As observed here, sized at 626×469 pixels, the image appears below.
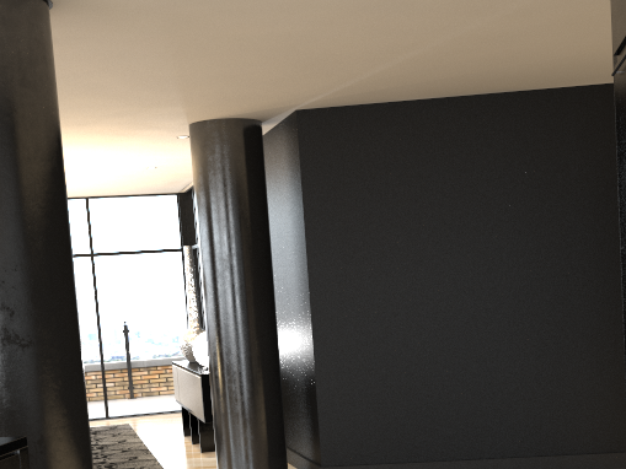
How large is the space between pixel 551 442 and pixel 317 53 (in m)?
3.34

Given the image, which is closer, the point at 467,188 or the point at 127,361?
the point at 467,188

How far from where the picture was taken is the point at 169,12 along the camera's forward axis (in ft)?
17.0

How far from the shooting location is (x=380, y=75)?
6.98m

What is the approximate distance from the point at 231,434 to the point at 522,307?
2.38 m

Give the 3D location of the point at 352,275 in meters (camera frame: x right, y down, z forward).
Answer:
(0.29, 0.30, 7.95)

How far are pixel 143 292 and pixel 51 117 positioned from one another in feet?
29.7

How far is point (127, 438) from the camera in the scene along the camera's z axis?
36.9 feet

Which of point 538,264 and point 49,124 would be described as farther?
point 538,264

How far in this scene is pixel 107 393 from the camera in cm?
1348

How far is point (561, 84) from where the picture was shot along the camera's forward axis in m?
7.68

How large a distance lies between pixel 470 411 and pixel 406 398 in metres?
0.48

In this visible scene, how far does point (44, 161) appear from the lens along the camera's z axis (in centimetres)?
468

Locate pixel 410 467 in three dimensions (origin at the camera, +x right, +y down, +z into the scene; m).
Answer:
(0.71, 1.70, 7.82)

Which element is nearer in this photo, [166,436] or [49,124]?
[49,124]

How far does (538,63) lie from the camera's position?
6.89 meters

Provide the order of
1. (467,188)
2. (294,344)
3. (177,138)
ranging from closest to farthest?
(467,188) → (294,344) → (177,138)

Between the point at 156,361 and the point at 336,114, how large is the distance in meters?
6.49

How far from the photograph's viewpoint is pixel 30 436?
14.6ft

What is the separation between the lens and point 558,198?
776cm

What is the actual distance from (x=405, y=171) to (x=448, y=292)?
922 mm

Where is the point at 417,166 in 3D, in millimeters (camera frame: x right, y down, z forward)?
(750, -479, 7915)

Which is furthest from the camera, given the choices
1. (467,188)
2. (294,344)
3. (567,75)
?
(294,344)
